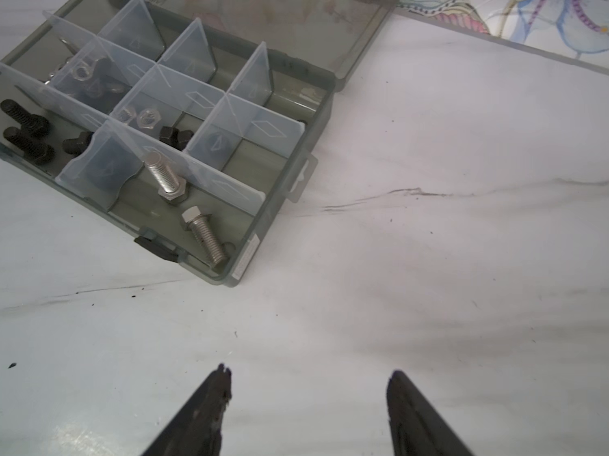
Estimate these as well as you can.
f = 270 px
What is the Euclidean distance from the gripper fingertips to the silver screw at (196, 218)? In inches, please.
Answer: My estimate: 6.7 in.
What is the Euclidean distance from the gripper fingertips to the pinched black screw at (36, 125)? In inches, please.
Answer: My estimate: 14.2 in.
